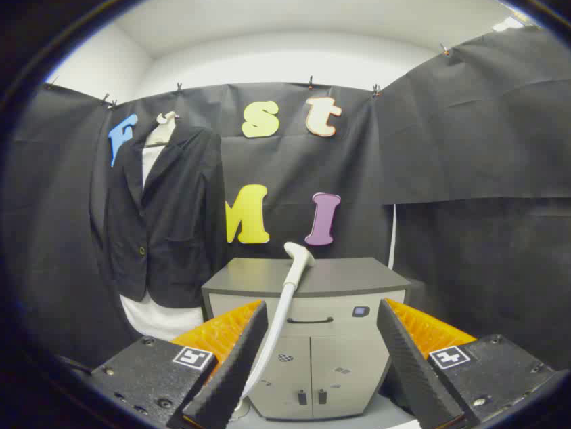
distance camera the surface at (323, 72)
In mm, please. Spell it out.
one thousand eleven millimetres
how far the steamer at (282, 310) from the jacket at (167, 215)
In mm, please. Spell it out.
four hundred twenty-seven millimetres
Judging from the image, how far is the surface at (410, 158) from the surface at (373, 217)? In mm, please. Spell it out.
four hundred seven millimetres
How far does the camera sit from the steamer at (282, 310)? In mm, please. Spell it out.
four hundred thirty millimetres
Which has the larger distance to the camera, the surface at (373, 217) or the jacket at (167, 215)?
the surface at (373, 217)
